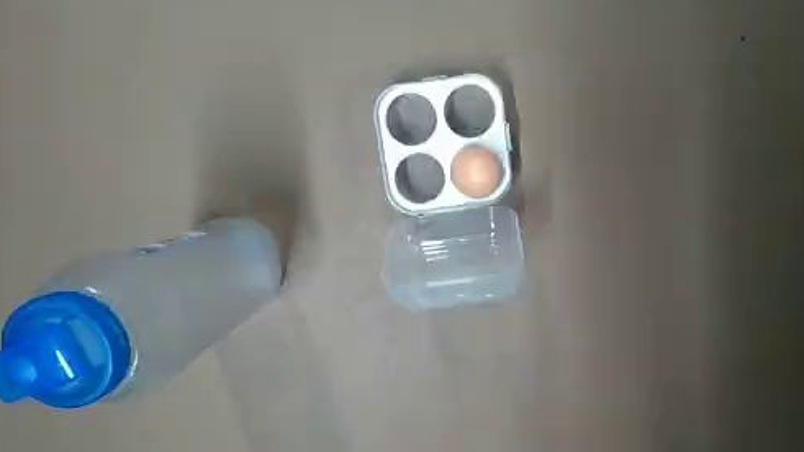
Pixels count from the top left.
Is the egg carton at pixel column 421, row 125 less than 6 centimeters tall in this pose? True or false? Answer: True
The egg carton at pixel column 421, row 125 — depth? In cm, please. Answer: 51.4 centimeters
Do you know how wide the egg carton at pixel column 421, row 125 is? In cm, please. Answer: 10.4 centimeters
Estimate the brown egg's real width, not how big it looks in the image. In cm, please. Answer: 3.9 centimeters
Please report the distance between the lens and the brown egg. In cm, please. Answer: 48.4 centimeters
